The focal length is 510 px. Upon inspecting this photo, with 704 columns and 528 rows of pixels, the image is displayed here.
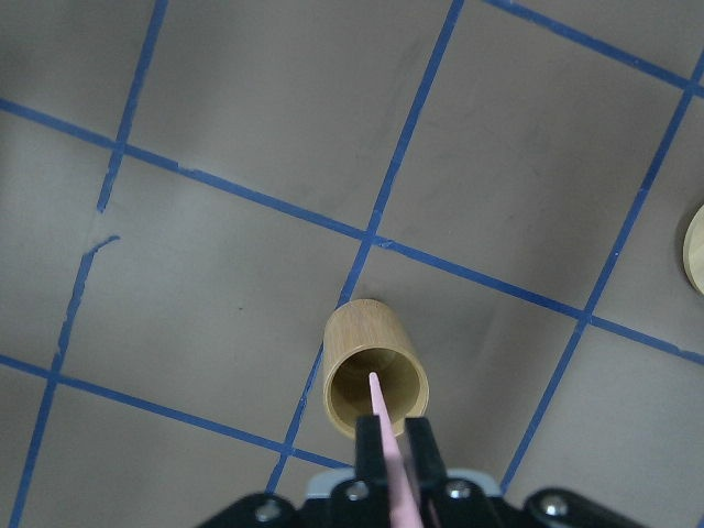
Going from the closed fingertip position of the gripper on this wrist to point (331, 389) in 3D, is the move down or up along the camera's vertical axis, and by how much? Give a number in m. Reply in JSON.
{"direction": "down", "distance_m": 0.049}

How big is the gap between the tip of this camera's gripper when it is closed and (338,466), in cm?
41.1

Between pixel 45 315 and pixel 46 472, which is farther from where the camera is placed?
pixel 46 472

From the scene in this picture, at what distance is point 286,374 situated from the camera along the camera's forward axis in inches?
20.34

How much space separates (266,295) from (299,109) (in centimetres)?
17.8

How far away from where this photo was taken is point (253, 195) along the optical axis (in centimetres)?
48.0

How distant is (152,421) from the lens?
522 mm

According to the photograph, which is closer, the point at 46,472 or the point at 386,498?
the point at 386,498

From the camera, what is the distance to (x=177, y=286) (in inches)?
19.47

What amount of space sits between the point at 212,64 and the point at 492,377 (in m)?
0.404

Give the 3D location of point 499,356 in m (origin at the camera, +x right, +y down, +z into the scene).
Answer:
(0.148, 0.095, 0.522)

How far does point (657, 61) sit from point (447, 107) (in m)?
0.199

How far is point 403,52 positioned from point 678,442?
499mm

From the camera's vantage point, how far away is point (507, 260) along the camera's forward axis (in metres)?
0.502

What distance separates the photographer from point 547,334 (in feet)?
1.702

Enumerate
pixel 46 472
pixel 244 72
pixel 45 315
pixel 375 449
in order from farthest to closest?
pixel 46 472 > pixel 45 315 > pixel 244 72 > pixel 375 449

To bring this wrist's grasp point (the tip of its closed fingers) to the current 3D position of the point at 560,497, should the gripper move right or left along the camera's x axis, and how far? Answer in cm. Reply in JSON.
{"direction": "right", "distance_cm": 3.1}

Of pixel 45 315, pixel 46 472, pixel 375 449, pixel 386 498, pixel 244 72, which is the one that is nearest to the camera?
pixel 386 498

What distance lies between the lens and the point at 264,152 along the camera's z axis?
0.472 m

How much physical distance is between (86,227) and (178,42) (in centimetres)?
19.0

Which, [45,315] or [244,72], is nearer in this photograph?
[244,72]

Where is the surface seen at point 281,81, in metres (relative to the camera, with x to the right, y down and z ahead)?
(-0.066, -0.164, 0.461)

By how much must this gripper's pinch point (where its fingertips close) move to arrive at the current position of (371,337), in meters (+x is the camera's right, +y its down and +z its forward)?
(0.001, -0.001, 0.236)

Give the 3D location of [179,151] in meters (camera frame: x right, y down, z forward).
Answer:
(-0.160, -0.104, 0.470)

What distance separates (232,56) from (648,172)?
1.324 feet

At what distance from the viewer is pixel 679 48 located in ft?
1.536

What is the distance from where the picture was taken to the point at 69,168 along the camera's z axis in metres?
0.469
